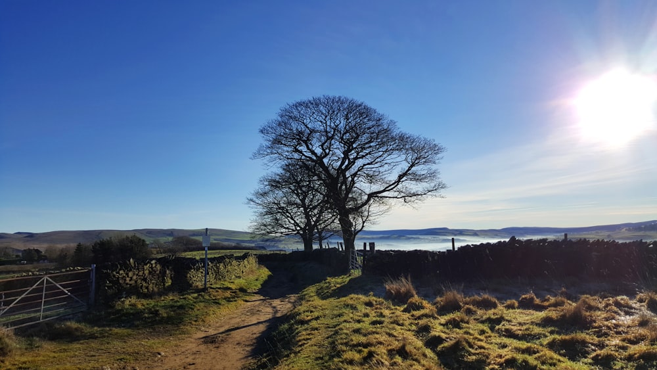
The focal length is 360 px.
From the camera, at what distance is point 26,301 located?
47.2 feet

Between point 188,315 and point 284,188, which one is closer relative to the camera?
point 188,315

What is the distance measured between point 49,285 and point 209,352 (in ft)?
22.4

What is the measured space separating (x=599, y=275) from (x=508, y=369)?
541 inches

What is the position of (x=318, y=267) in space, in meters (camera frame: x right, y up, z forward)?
(-0.75, -6.50, 28.64)

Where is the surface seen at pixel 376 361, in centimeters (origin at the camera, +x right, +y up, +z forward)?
(72, -267, 548)

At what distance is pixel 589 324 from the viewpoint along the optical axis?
716 cm

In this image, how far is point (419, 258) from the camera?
16.4 metres

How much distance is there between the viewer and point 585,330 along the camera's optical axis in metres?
6.93

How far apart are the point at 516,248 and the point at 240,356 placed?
12719 millimetres

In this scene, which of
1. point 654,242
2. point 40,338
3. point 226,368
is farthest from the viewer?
point 654,242

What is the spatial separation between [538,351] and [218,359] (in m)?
6.26

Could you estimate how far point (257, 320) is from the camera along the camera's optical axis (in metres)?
11.9

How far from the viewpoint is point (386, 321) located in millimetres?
8188

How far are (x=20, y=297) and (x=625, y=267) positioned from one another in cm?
2230

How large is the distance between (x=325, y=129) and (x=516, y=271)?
1593cm

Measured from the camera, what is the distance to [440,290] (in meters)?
13.1

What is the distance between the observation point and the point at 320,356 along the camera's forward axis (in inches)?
249

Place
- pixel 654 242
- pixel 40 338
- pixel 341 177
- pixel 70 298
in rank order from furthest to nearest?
pixel 341 177 → pixel 654 242 → pixel 70 298 → pixel 40 338

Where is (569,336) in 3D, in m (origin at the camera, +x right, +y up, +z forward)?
(4.08, -2.56, 6.12)

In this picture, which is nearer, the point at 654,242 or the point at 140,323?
the point at 140,323

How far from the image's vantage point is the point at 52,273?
12.3 metres

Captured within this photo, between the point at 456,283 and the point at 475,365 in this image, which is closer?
the point at 475,365
